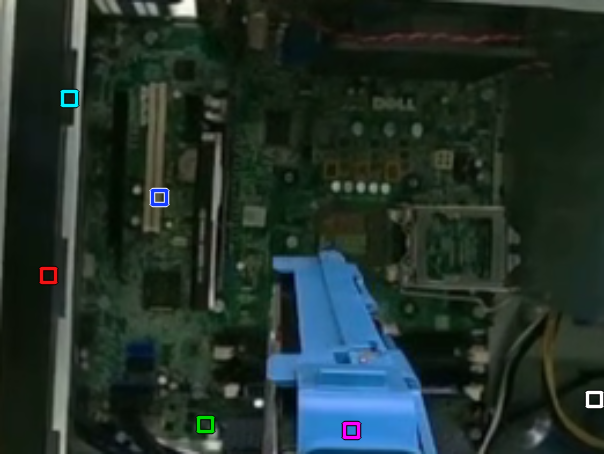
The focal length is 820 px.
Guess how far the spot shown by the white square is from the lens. 52.4 centimetres.
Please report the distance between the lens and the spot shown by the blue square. 46.5 centimetres.
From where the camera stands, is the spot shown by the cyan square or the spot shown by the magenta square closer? The spot shown by the magenta square.
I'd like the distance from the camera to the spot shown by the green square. 48.9 centimetres.
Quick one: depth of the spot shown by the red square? 32.2 centimetres.
